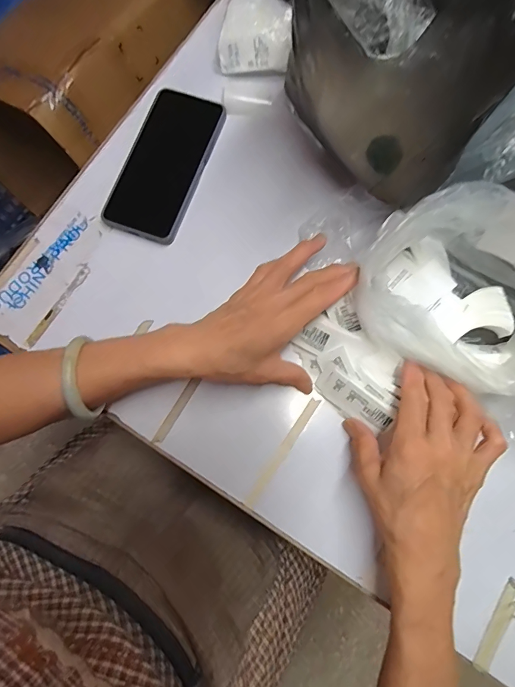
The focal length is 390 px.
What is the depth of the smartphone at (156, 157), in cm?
40.4
